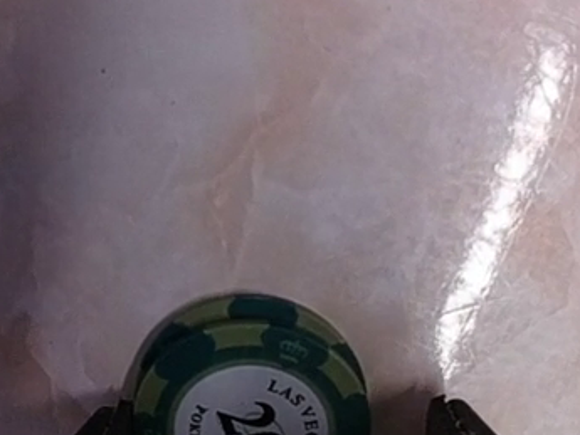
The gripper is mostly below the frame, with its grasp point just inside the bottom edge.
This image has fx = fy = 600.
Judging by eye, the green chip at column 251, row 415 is 3.5in from the camera.
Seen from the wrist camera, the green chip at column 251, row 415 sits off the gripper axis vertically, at 0.3in up.
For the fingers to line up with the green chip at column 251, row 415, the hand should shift 0.2in to the left.
